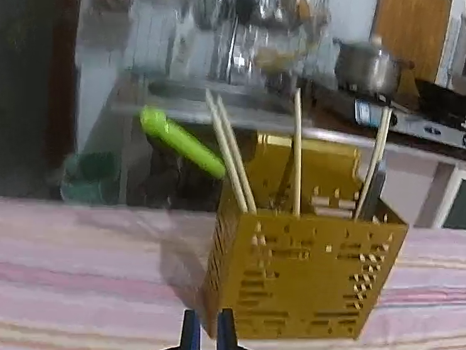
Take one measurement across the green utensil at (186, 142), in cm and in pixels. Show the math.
Real span ≈ 7.9 cm
Edge pixels: (140, 113), (225, 167)
Span in the image = √((225 − 140)² + (167 − 113)²) = 101 px
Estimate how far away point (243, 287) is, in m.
0.306
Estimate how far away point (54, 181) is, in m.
1.335
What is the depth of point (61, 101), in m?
1.440
